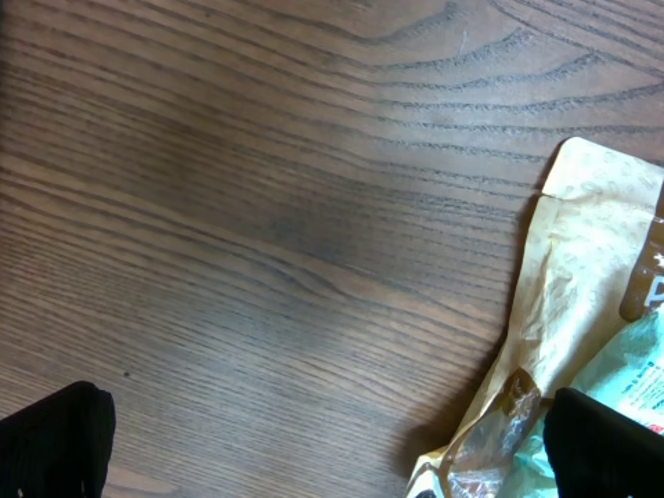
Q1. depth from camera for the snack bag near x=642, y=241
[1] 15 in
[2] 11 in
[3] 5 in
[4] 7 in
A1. 4

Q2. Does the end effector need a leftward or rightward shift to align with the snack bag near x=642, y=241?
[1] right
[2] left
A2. 1

